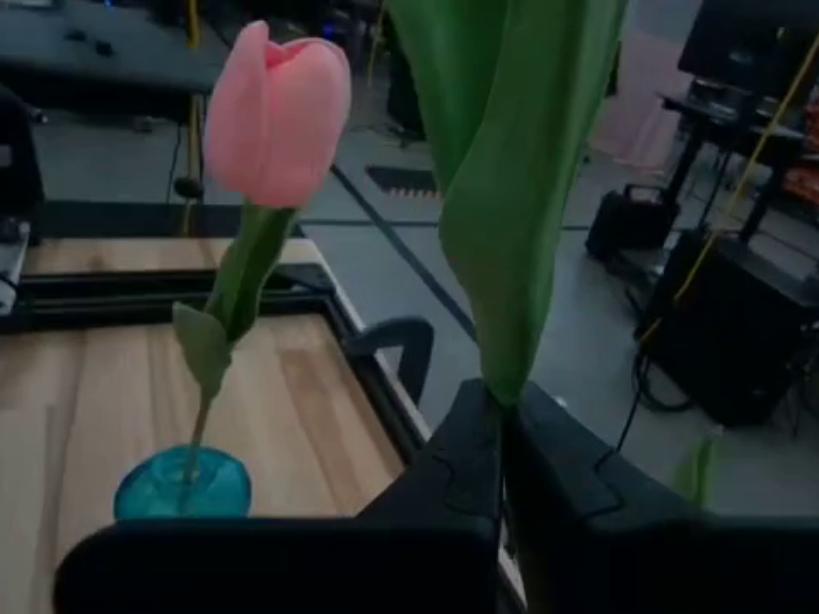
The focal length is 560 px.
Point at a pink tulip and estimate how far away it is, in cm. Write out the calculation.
Pixel: (280, 99)
Endpoints: (248, 197), (302, 39)
Size in the image = sqrt((302 - 248)**2 + (197 - 39)**2) = 167 px
True size ~ 4.2 cm
Distance = focal length * true size / size in the image = 560 * 4.2 / 167 = 14.1 cm
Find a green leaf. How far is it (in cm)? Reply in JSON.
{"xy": [200, 333], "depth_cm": 19.1}
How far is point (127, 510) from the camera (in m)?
0.287
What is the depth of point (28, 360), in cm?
45.0
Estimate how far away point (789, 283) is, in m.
1.889
